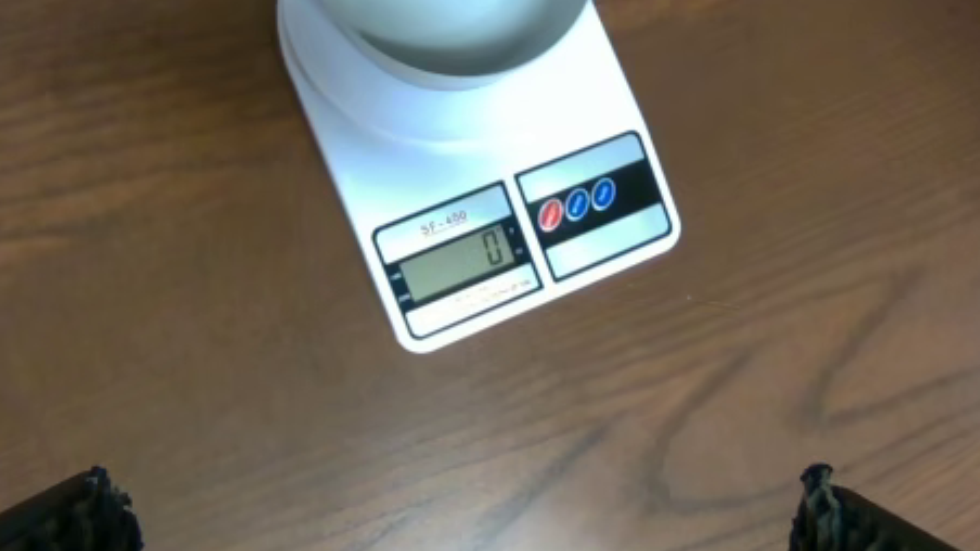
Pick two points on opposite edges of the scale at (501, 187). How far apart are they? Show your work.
Real size: about 15.2 cm
Opposite edges: (323, 158), (609, 43)
Size in the image = sqrt((609 - 323)^2 + (158 - 43)^2) = 308 px
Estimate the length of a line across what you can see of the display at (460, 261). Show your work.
Real size: about 5.2 cm
Opposite edges: (406, 283), (508, 242)
Size in the image = sqrt((508 - 406)^2 + (283 - 242)^2) = 110 px
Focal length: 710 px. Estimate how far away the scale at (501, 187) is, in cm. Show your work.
Depth = focal length * real size / size in the image = 710 * 15.2 / 308 = 35.0 cm
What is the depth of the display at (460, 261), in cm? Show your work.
Depth = focal length * real size / size in the image = 710 * 5.2 / 110 = 33.6 cm
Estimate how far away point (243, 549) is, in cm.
32.1
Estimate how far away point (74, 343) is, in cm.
31.9
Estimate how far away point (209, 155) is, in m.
0.34
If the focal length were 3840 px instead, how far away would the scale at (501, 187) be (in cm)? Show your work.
Depth = focal length * real size / size in the image = 3840 * 15.2 / 308 = 189.5 cm
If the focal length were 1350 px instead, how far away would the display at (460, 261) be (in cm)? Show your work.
Depth = focal length * real size / size in the image = 1350 * 5.2 / 110 = 63.8 cm
